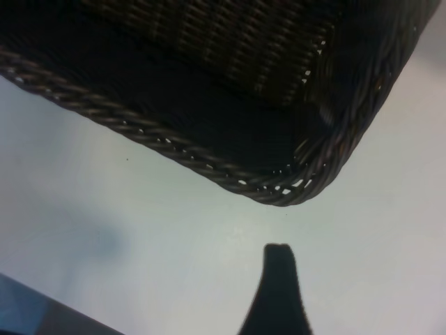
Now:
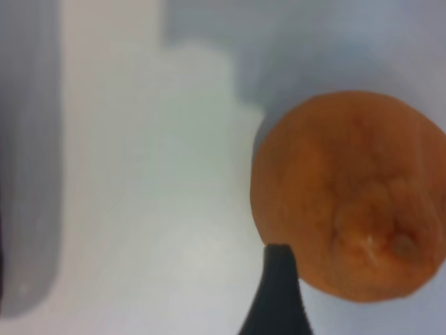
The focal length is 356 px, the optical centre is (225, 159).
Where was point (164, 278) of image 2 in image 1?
[399, 139]
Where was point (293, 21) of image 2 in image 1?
out of view
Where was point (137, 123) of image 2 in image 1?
out of view
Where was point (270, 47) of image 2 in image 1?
out of view
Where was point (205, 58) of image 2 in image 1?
out of view
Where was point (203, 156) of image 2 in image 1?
out of view
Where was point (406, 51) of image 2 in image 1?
out of view
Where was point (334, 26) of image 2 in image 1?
out of view
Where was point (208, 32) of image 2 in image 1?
out of view
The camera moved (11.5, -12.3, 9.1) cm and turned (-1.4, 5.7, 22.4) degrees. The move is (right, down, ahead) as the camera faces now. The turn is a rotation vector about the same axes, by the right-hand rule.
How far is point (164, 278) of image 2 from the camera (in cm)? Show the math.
Match in image 1: (399, 139)
Lens distortion: small
Corrected for the turn = (399, 139) rotated by (1.4, -5.7, -22.4) degrees = (337, 76)
Parallax in y = 76 - 278 = -202 px
Pixels from centre = 76 - 159 = -83 px
Depth = (focal length * move down - pixels from centre * move ahead) / parallax = (356 * (-12.3) - (-83) * 9.1) / (-202) = (-4378.8 - (-755.3)) / (-202) = -3623.5 / (-202) = 17.9 cm
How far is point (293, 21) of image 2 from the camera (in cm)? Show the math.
Match in image 1: out of view, so can't triangulate
Depth ~ 15.4 cm
